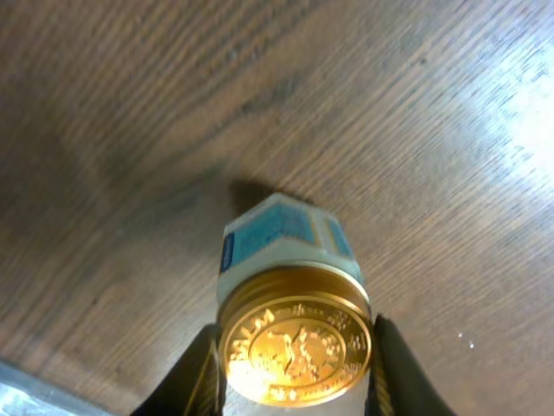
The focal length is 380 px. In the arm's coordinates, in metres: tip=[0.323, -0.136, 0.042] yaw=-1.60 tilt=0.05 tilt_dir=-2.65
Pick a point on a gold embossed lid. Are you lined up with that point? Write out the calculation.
Gold embossed lid: at (293, 316)
Going straight down, the gripper lands at: (272, 344)
Offset right in the image ≈ 0.005 m
Offset up in the image ≈ 0.016 m
Image right, in the arm's axes = (cos(yaw), sin(yaw)) = (cos(-1.60), sin(-1.60)) = (-0.029, -1.000)
Image up, in the arm's axes = (-sin(yaw), cos(yaw)) = (1.000, -0.029)
Move = offset right * image right + offset up * image up = 0.005 * (-0.029, -1.000) + 0.016 * (1.000, -0.029) = (0.016, -0.005) m
Goal = tip + move = (0.323, -0.136) + (0.016, -0.005) = (0.339, -0.141) m
Distance to move = sqrt(0.016^2 + (-0.005)^2) = 0.017 m
Lined up (within 0.02 m)? 0.017 < 0.02, so yes
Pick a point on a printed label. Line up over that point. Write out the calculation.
Printed label: at (283, 221)
Going straight down, the gripper lands at: (272, 344)
Offset right in the image ≈ 0.003 m
Offset up in the image ≈ 0.021 m
Image right, in the arm's axes = (cos(yaw), sin(yaw)) = (cos(-1.60), sin(-1.60)) = (-0.029, -1.000)
Image up, in the arm's axes = (-sin(yaw), cos(yaw)) = (1.000, -0.029)
Move = offset right * image right + offset up * image up = 0.003 * (-0.029, -1.000) + 0.021 * (1.000, -0.029) = (0.021, -0.004) m
Goal = tip + move = (0.323, -0.136) + (0.021, -0.004) = (0.344, -0.140) m
Distance to move = sqrt(0.021^2 + (-0.004)^2) = 0.021 m
Already lined up (within 0.02 m)? 0.021 >= 0.02, so no
